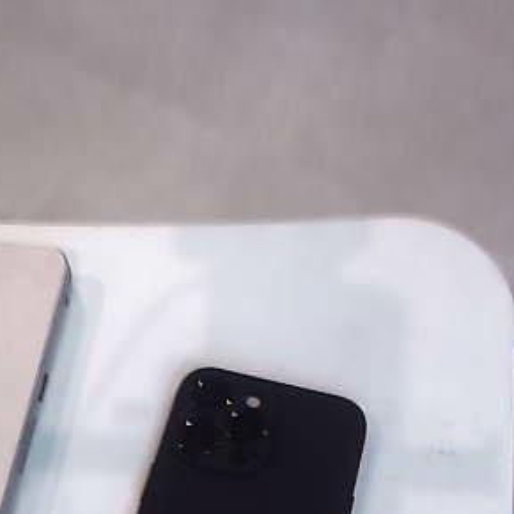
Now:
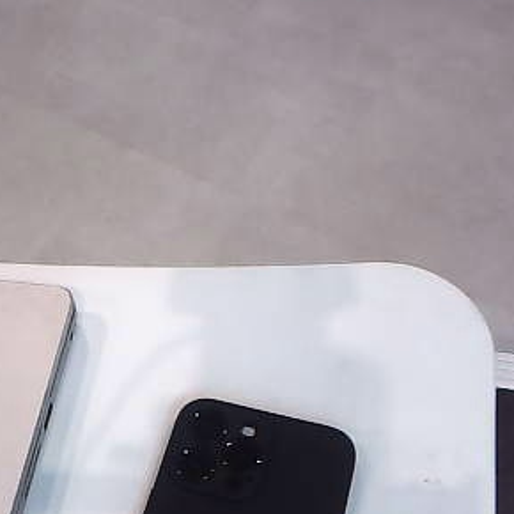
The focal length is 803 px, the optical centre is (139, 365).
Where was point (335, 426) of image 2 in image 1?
[346, 395]
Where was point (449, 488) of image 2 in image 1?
[464, 459]
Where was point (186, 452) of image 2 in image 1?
[189, 424]
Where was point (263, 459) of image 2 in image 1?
[267, 431]
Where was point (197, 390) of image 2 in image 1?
[201, 355]
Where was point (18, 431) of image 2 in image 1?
[12, 404]
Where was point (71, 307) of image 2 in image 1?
[66, 270]
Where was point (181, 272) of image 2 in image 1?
[183, 230]
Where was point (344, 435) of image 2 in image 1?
[355, 405]
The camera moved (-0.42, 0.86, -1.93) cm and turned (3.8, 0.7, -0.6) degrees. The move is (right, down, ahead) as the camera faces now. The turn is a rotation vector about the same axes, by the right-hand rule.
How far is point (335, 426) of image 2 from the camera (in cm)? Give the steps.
Same point in image 1: (346, 395)
Lens distortion: small
Without the rotation = (346, 395) rotated by (-3.8, -0.7, 0.6) degrees = (336, 450)
Disparity in y = 450 - 426 = 24 px
Pixels from centre = 450 - 365 = 85 px
Depth = (focal length * move down - pixels from centre * move ahead) / disparity = (803 * 0.86 - 85 * (-1.93)) / 24 = (690.58 - (-164.05)) / 24 = 854.63 / 24 = 35.6 cm
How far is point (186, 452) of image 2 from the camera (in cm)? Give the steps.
Same point in image 1: (189, 424)
Lens distortion: small
Without the rotation = (189, 424) rotated by (-3.8, -0.7, 0.6) degrees = (179, 478)
Disparity in y = 478 - 452 = 26 px
Pixels from centre = 478 - 365 = 113 px
Depth = (focal length * move down - pixels from centre * move ahead) / disparity = (803 * 0.86 - 113 * (-1.93)) / 26 = (690.58 - (-218.09)) / 26 = 908.67 / 26 = 34.9 cm
